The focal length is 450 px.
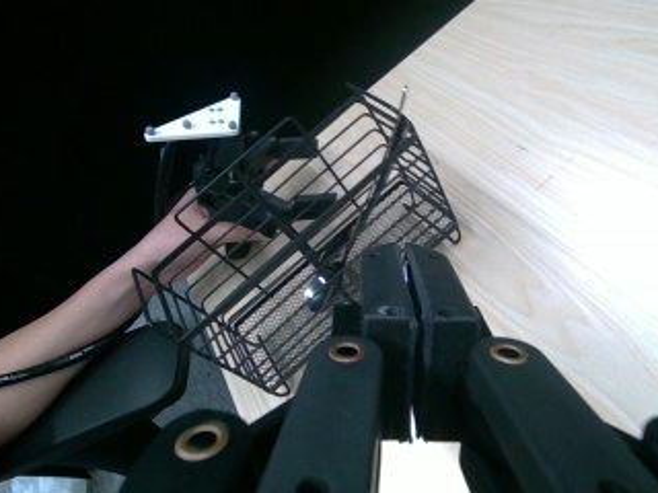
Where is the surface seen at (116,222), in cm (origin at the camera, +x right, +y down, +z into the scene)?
(-61.7, -6.9, 133.7)

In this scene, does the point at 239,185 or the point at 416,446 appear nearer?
the point at 416,446

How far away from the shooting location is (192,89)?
1106mm

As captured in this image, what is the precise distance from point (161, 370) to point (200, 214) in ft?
0.48

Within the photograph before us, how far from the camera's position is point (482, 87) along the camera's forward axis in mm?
463

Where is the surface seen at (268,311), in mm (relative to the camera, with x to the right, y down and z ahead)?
(-58, 63, 441)

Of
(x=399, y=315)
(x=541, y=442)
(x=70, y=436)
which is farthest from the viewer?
(x=70, y=436)

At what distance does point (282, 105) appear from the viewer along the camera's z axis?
120.7cm

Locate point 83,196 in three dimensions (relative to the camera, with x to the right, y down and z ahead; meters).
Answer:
(-0.659, -0.136, 1.238)

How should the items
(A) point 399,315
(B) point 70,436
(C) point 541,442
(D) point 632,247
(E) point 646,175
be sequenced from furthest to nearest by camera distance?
(B) point 70,436 → (E) point 646,175 → (D) point 632,247 → (A) point 399,315 → (C) point 541,442

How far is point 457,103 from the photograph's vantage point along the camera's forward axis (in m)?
0.47

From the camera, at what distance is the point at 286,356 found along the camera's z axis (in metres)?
0.40

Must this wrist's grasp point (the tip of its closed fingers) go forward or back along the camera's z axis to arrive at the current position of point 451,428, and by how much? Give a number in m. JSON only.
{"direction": "back", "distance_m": 0.032}

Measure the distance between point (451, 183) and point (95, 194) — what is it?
3.683ft

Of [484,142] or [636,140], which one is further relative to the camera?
[484,142]

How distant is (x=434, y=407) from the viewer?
0.258 ft

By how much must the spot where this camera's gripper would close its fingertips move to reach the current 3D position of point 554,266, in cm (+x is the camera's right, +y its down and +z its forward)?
(15.3, 0.8, 21.3)

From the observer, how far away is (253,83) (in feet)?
3.70

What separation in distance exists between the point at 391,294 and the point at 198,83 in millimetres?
1136

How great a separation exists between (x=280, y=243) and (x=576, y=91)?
32.5cm

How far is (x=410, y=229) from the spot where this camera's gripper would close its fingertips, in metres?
0.30

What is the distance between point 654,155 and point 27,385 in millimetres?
577

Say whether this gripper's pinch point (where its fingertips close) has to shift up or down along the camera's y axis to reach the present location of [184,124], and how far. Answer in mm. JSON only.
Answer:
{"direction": "up", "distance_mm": 108}

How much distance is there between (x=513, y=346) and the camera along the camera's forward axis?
7.0 centimetres

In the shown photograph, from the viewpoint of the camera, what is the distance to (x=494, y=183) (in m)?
0.39

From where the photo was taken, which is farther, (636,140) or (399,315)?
(636,140)

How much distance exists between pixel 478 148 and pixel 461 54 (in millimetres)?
157
